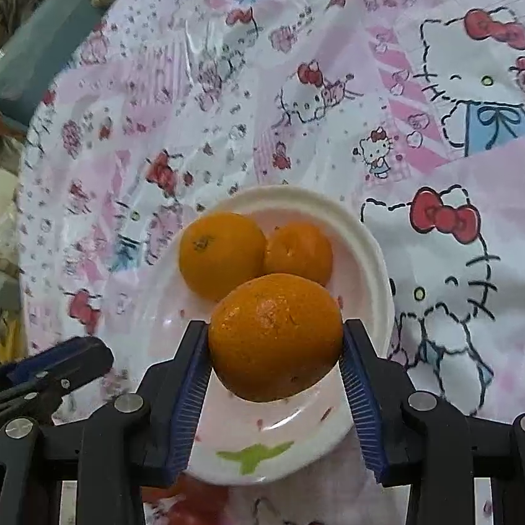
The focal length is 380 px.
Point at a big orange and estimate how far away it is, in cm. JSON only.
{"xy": [275, 331], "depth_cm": 10.3}
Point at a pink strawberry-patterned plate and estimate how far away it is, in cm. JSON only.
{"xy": [244, 444], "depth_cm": 21.0}
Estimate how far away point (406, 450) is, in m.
0.064
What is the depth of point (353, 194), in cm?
24.3
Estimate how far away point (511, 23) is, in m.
0.210
